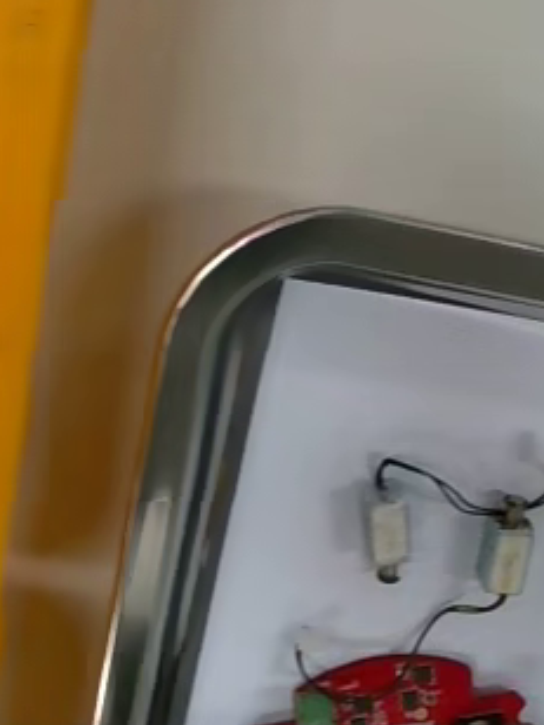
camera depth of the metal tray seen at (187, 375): 20.9 centimetres
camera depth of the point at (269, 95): 22.0 centimetres
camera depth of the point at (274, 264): 20.2 centimetres
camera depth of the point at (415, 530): 26.1 centimetres
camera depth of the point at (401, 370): 24.4 centimetres
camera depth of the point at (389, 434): 25.0 centimetres
